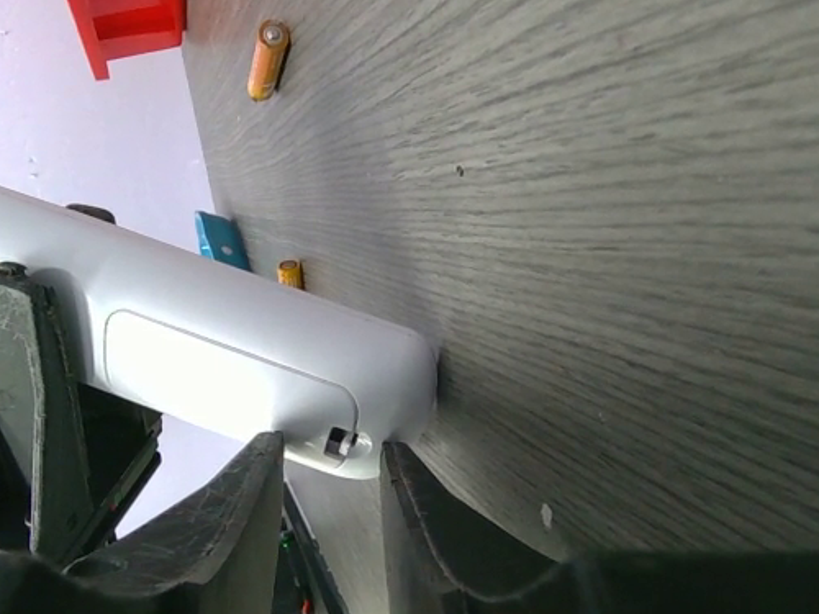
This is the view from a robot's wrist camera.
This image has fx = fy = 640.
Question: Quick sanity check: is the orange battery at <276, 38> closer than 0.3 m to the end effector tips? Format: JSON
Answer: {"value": true}

